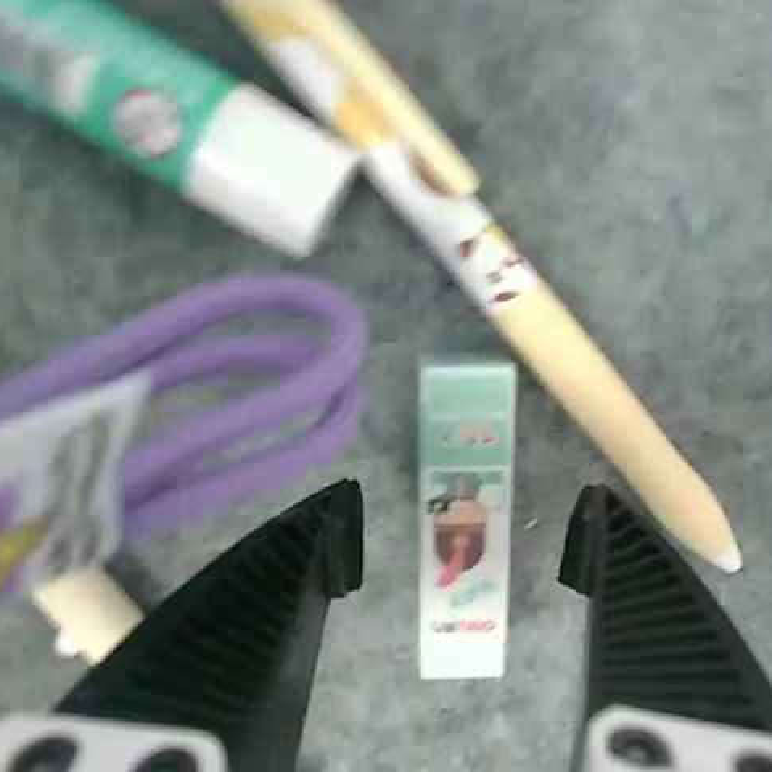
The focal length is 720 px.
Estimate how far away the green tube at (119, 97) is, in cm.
11.4
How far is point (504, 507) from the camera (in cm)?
13.5
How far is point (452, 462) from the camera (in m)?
0.132
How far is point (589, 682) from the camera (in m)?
0.085
